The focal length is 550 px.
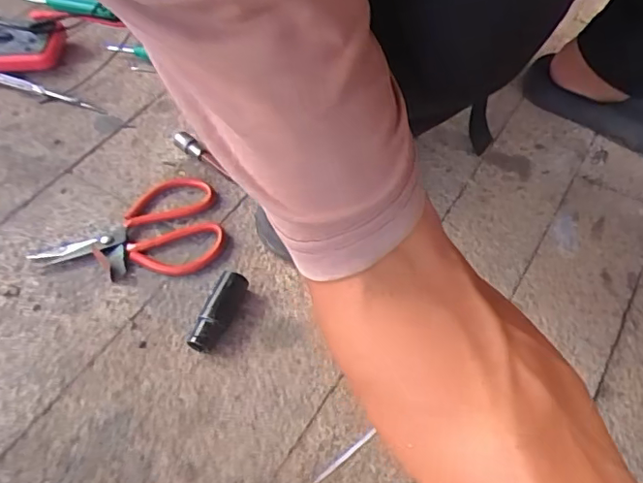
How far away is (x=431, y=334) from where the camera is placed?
23.2 cm

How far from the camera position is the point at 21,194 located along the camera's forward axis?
0.65 m

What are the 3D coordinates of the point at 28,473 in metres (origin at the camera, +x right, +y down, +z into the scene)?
(-0.231, 0.184, 0.456)

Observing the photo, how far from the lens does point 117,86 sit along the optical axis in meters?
0.74

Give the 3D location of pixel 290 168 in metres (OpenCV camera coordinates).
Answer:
(-0.012, -0.030, 0.227)

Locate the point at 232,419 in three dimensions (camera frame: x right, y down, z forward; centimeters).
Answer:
(-7.4, 15.1, 47.5)

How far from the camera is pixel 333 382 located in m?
0.48

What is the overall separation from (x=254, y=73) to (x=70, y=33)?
0.70 metres

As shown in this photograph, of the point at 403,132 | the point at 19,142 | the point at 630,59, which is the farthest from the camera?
the point at 19,142

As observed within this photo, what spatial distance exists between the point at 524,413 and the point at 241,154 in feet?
0.52

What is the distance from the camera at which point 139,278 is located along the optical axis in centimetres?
55.7

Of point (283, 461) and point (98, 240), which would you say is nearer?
point (283, 461)

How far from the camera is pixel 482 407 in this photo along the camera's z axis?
217 mm

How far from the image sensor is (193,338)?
499 mm

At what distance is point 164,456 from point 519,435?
0.34 metres

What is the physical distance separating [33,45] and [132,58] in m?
0.12

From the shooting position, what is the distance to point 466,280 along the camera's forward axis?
9.78 inches

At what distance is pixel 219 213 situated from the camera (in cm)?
60.1

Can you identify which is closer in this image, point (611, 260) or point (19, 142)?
point (611, 260)

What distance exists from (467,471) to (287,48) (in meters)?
0.18

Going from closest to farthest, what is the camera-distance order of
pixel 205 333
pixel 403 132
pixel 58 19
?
pixel 403 132, pixel 205 333, pixel 58 19

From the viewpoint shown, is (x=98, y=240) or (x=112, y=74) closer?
(x=98, y=240)

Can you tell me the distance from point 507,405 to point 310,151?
0.421ft
